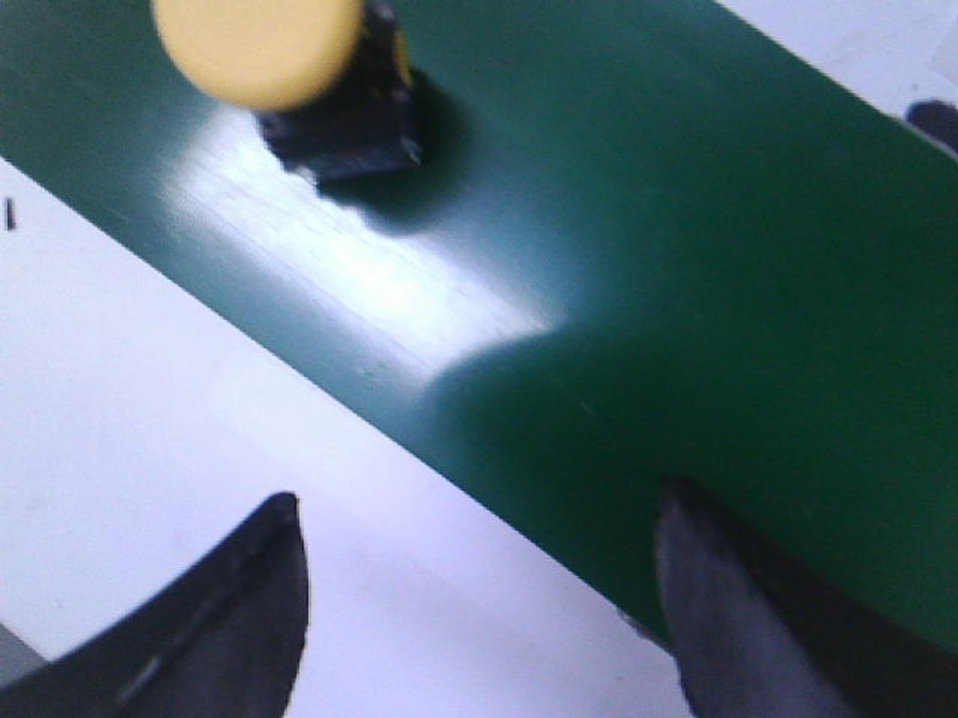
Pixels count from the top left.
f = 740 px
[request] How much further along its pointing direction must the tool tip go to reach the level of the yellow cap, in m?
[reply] 0.044
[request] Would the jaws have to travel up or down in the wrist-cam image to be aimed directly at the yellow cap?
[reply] up
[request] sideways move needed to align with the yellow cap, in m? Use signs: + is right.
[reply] -0.042
